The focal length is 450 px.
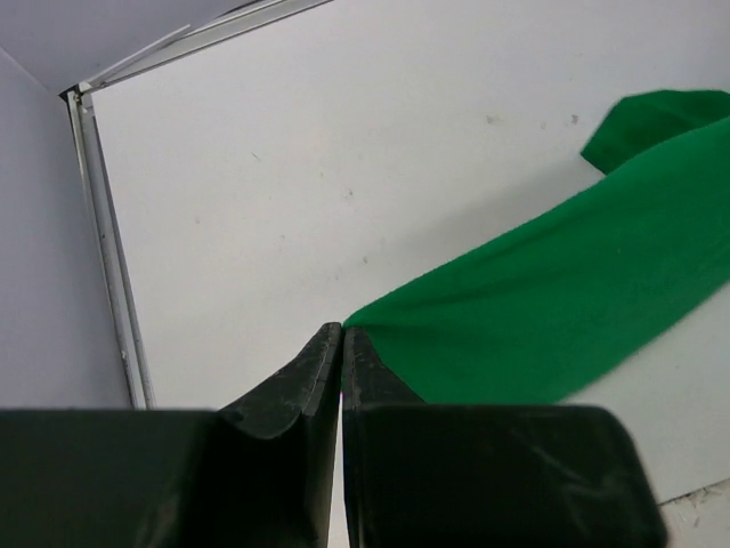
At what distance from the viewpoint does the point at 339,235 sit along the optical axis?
0.52 metres

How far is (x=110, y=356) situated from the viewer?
538 mm

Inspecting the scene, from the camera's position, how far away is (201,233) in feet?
1.76

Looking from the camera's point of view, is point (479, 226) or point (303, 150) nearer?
point (479, 226)

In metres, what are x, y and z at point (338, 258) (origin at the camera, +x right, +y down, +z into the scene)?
(-0.025, -0.026, 0.509)

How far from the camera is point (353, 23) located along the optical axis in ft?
1.92

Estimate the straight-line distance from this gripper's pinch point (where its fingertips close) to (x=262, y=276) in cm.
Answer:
38.1

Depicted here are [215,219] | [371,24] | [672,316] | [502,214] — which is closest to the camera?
[672,316]

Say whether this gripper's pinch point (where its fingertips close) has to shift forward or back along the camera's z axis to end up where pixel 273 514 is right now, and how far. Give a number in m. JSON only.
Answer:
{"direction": "back", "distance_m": 0.096}

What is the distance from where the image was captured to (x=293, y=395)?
0.280 feet

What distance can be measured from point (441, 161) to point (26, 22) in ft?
1.74

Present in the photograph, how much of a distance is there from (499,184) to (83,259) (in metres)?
0.52

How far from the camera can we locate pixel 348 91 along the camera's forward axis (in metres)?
0.56

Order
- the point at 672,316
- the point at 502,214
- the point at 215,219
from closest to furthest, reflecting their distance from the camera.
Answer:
the point at 672,316 → the point at 502,214 → the point at 215,219

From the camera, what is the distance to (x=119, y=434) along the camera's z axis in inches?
1.29

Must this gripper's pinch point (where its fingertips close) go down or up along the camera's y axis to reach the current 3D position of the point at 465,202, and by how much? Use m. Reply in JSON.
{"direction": "up", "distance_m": 0.106}

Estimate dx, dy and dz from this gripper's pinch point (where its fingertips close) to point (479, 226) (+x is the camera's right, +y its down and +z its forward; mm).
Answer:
(139, -78, 350)

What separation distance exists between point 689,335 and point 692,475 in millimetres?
134

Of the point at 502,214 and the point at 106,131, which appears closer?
the point at 502,214

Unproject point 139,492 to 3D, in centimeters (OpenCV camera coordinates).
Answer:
(-1.5, 1.4, 3.0)

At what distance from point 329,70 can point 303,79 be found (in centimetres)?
3.4

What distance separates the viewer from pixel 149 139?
22.72 inches

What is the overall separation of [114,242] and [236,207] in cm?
16.2

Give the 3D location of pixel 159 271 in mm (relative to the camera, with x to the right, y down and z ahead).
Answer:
(-240, -12, 531)

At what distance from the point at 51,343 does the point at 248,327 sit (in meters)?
0.20

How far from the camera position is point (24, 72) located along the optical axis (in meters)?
0.58
